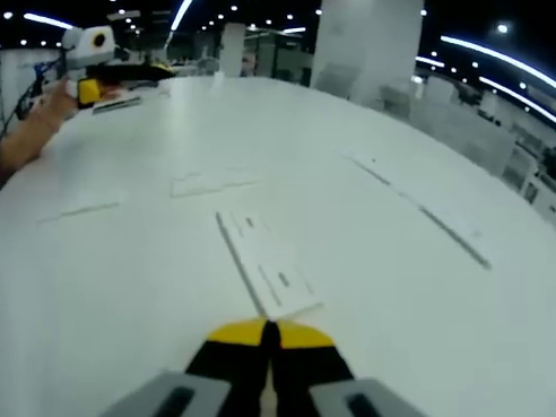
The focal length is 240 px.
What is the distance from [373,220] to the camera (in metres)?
0.225

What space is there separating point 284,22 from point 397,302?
242.84 inches

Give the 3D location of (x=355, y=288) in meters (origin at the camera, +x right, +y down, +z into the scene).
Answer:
(0.054, 0.055, 0.153)

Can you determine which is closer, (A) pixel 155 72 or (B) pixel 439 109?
(A) pixel 155 72

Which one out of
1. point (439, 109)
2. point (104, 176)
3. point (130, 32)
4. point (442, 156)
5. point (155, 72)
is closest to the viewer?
point (104, 176)

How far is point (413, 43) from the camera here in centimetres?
231.9

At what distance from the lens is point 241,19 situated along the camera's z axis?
4.452 m

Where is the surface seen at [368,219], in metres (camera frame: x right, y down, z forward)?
(0.091, 0.011, 0.226)

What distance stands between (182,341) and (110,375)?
0.156ft

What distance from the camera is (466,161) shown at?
0.603 metres

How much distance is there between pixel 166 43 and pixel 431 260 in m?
6.602

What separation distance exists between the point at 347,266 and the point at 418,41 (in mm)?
3812

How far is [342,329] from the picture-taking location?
0.125m

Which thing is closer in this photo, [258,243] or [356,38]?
[258,243]

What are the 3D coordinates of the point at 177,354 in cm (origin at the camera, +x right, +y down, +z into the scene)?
(-5.1, 7.6, 9.8)

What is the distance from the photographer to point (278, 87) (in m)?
1.124

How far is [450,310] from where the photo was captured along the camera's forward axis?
0.452 ft

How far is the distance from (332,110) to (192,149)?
1.922 ft

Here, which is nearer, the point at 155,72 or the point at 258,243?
the point at 258,243

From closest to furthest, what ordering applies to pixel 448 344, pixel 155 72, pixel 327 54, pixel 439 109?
1. pixel 448 344
2. pixel 155 72
3. pixel 439 109
4. pixel 327 54

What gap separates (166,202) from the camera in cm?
20.3

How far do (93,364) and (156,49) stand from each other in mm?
6598

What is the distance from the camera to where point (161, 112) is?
49.2cm
